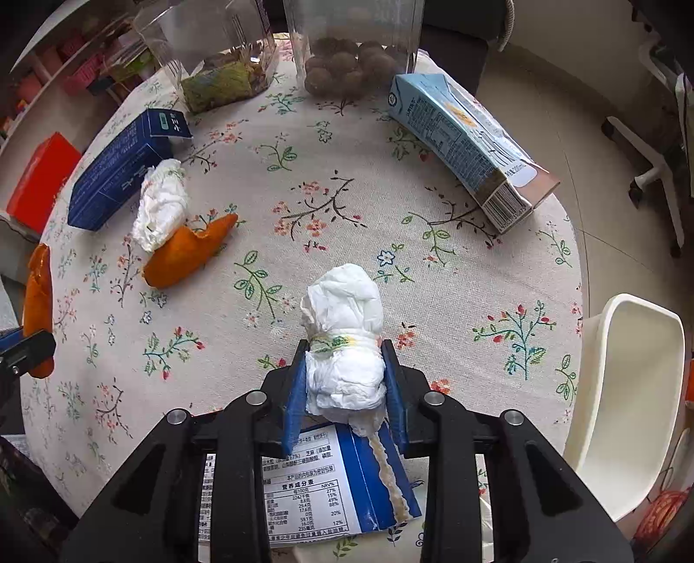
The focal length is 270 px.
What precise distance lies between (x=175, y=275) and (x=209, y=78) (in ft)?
0.58

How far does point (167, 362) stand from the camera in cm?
13.3

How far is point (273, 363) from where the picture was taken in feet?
0.43

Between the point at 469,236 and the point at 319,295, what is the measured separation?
0.314ft

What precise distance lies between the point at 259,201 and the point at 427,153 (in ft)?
0.38

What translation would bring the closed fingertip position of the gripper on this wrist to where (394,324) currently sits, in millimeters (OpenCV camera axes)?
(23, -16, 4)

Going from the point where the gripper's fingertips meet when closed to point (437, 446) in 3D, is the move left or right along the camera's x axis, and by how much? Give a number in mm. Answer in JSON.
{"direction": "right", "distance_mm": 23}

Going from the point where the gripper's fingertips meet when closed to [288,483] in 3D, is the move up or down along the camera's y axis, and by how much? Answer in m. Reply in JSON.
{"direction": "down", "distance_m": 0.046}

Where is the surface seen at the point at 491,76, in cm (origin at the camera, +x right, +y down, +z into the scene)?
(46.2, -66.6, 56.7)

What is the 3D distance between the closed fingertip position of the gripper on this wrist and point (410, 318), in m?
0.04

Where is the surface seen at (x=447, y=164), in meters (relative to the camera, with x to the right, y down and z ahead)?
(0.062, -0.073, 0.146)

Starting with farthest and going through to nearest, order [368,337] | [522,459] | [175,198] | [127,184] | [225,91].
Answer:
[225,91], [127,184], [175,198], [368,337], [522,459]

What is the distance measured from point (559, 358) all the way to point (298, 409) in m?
0.15

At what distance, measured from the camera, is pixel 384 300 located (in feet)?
0.45

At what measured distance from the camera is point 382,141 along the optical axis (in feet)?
0.53

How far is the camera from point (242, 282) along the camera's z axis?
0.472 ft

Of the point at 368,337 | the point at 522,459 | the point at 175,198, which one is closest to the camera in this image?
the point at 522,459

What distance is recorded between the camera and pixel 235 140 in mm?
172

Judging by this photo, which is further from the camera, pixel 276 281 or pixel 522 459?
pixel 276 281

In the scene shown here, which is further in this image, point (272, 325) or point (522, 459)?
point (272, 325)

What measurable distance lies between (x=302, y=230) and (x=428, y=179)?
8.5 cm

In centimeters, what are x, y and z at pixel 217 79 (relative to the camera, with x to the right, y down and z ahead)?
(-11.3, -17.8, 16.1)

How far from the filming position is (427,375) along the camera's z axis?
0.413ft

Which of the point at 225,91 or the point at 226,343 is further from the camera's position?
the point at 225,91

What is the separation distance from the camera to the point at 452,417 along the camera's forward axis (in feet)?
0.22

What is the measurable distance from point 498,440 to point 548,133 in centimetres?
81.7

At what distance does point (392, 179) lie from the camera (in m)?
0.16
